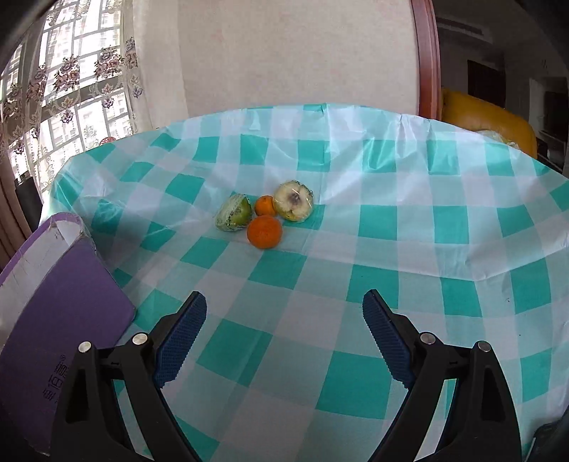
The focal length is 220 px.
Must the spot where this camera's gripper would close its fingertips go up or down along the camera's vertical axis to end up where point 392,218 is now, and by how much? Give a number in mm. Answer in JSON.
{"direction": "up", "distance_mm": 63}

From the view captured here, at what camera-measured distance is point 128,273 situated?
0.27 m

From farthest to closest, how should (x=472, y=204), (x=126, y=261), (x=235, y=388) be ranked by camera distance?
(x=126, y=261), (x=472, y=204), (x=235, y=388)

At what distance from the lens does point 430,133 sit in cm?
26.4

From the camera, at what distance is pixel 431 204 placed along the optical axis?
0.27 metres

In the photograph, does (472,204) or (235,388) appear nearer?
(235,388)

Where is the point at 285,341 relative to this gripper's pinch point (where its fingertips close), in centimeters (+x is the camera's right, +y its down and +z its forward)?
(-0.2, 6.0, 5.5)

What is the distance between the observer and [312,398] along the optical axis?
0.14 meters

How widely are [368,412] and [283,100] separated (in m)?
0.90

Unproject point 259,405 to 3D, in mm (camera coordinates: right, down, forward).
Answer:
(-21, 135, 136)

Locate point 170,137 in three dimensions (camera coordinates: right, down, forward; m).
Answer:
(-0.267, -0.230, 0.421)

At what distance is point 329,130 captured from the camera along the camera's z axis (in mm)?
326

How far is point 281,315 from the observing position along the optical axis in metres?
0.21

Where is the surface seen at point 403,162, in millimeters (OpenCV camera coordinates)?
(187, -117, 300)

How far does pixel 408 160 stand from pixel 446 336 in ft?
0.86

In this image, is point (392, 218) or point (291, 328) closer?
point (291, 328)

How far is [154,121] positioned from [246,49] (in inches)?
21.51

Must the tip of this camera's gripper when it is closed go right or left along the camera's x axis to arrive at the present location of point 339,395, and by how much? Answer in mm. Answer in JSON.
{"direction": "right", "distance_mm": 42}

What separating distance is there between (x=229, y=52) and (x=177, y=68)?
250 mm

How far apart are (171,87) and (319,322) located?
965 mm

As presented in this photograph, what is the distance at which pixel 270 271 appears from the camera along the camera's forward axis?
0.843 feet

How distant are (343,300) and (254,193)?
0.818 feet

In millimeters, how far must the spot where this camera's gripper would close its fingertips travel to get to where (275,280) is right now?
117

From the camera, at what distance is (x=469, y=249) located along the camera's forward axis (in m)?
0.22

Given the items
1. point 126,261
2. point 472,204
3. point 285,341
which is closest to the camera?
point 285,341

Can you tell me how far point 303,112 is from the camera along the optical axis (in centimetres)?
32.9

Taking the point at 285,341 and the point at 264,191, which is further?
the point at 264,191
